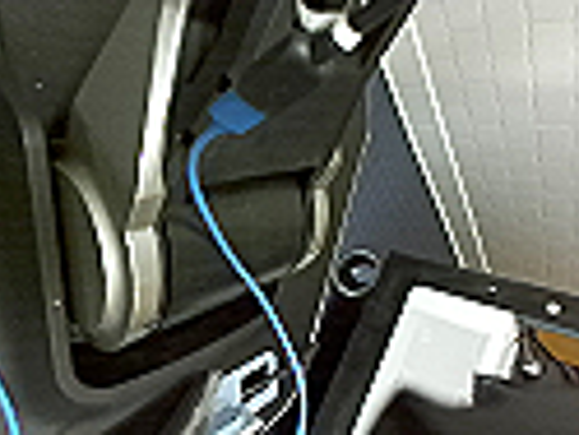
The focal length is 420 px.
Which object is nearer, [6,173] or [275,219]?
[6,173]

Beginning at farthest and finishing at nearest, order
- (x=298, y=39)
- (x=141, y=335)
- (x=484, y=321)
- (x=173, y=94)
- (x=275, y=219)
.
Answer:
1. (x=484, y=321)
2. (x=275, y=219)
3. (x=141, y=335)
4. (x=173, y=94)
5. (x=298, y=39)

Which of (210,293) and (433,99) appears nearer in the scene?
(210,293)

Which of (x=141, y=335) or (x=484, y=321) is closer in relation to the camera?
(x=141, y=335)

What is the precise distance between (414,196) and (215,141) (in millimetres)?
1475

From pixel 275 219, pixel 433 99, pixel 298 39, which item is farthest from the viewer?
pixel 433 99

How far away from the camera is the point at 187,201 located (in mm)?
219

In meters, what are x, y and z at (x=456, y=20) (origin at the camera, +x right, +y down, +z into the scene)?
(0.367, -0.436, 0.956)

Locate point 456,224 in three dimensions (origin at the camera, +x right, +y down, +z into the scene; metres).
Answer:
(0.698, 0.030, 1.800)

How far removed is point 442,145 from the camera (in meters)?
1.368

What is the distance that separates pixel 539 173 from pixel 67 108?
1.370 metres

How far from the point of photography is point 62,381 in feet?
0.798

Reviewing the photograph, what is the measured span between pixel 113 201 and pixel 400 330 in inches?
37.28

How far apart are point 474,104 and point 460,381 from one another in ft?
2.341

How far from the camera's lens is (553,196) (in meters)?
1.385

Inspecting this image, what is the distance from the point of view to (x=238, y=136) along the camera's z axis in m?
0.207

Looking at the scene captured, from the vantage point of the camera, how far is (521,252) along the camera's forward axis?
179.2 centimetres

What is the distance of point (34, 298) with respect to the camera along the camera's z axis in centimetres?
23.1

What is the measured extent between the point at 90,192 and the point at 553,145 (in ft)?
4.239

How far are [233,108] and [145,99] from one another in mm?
66

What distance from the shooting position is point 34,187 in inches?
8.41

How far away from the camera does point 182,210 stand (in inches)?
8.69

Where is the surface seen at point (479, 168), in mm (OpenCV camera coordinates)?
(615, -158, 1399)
